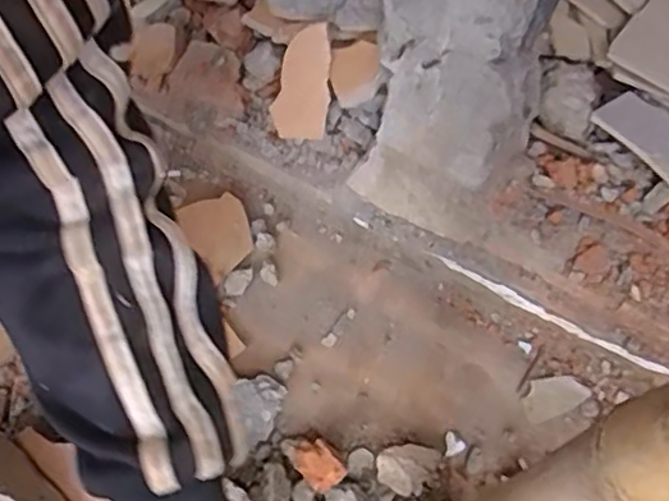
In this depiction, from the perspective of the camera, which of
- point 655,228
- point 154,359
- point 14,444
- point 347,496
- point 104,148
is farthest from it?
point 655,228

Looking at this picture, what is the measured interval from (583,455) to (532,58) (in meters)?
0.464

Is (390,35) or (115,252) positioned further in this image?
(390,35)

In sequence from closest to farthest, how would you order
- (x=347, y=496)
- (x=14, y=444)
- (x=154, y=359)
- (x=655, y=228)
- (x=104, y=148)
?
(x=104, y=148)
(x=154, y=359)
(x=14, y=444)
(x=347, y=496)
(x=655, y=228)

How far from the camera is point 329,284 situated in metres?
0.959

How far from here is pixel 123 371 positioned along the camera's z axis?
29.1cm

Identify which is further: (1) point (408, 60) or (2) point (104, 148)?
(1) point (408, 60)

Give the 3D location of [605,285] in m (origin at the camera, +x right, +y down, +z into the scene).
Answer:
(0.324, 0.042, 0.896)

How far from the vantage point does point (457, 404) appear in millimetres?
894

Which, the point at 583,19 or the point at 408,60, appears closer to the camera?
the point at 408,60

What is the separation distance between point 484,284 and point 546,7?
1.217 feet

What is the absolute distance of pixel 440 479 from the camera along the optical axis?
84.2 centimetres

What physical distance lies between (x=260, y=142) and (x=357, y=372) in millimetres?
338

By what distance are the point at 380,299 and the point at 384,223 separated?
10.4 cm

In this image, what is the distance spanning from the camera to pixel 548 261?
2.963ft

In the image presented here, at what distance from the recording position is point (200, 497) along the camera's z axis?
0.985ft

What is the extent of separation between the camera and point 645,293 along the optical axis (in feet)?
2.897

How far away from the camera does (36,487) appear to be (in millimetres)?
673

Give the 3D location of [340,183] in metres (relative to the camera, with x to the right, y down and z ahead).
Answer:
(0.008, -0.090, 0.976)

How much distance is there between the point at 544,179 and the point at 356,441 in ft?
1.259

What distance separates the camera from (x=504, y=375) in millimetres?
917

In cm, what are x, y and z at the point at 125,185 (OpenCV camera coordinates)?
(-8.3, -2.6, 28.5)

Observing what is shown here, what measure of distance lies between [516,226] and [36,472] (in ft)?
1.987
